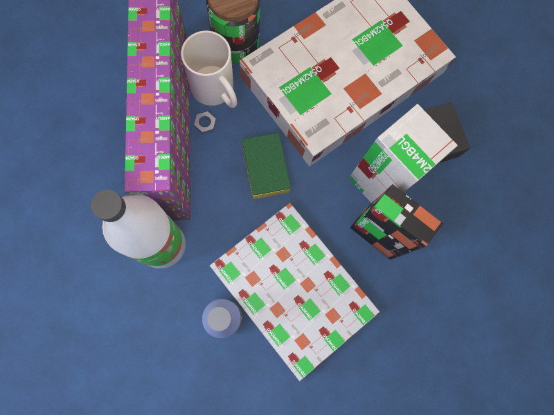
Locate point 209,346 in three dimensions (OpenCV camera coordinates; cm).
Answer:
(-10.4, 21.4, 75.2)

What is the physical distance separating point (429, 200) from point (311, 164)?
0.205m

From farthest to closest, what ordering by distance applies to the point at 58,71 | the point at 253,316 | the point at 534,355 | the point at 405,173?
1. the point at 58,71
2. the point at 534,355
3. the point at 253,316
4. the point at 405,173

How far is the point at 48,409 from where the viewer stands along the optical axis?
28.44 inches

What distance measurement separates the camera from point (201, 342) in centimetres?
75.2

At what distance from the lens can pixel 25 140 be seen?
2.641 ft

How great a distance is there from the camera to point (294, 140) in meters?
0.800

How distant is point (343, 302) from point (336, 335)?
48 millimetres

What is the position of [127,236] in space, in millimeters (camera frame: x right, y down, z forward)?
(-170, 33, 557)

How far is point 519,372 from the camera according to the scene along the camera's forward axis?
0.766 meters

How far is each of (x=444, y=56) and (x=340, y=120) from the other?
0.692ft

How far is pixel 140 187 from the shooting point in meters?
0.593

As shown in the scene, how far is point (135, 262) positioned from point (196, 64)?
0.340 metres

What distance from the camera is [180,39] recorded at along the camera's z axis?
73.8 centimetres

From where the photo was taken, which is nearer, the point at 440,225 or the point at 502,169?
the point at 440,225

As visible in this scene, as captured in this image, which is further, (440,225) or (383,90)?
(383,90)

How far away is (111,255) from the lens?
773mm
